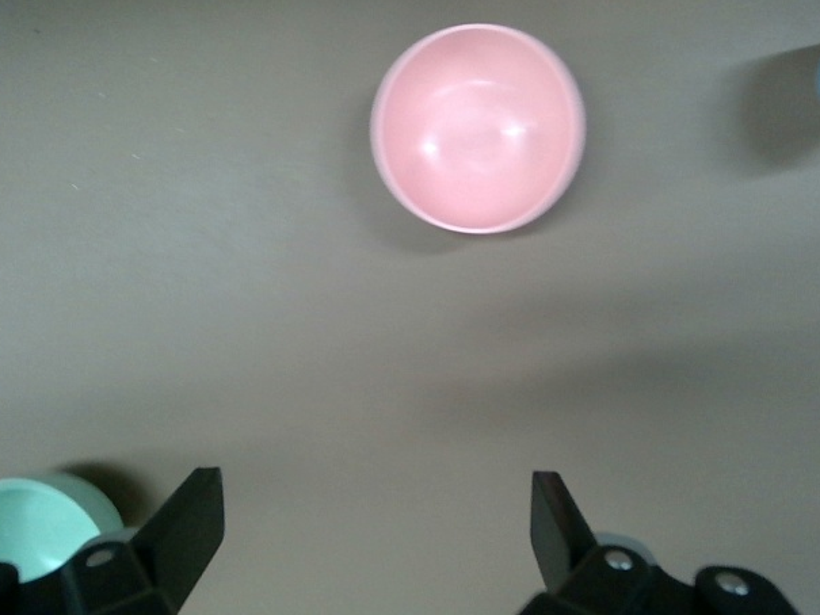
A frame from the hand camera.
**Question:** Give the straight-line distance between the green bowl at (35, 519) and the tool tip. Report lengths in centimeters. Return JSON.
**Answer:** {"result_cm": 44.1}

